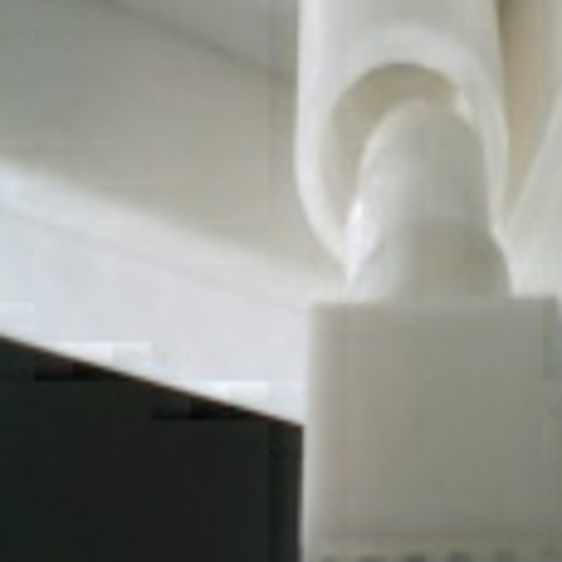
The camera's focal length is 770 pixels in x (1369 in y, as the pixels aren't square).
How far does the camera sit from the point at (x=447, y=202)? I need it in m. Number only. 0.088
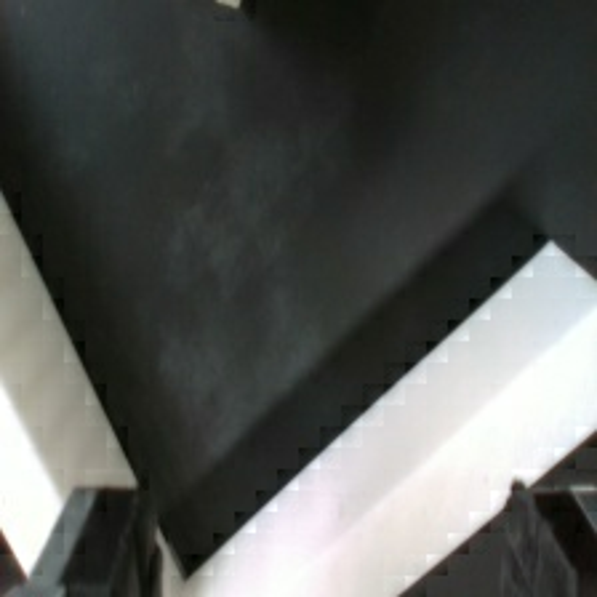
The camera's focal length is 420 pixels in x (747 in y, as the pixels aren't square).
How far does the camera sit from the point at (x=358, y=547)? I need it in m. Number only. 0.129
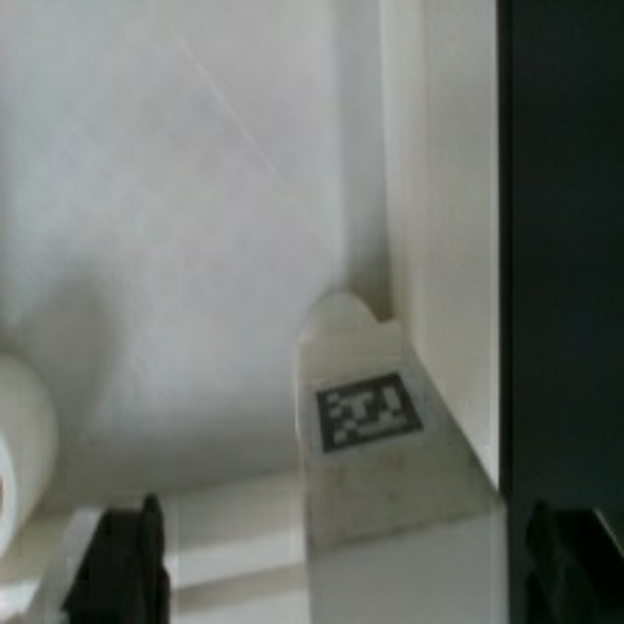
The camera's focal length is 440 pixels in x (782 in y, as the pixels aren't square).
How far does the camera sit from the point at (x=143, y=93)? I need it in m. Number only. 0.137
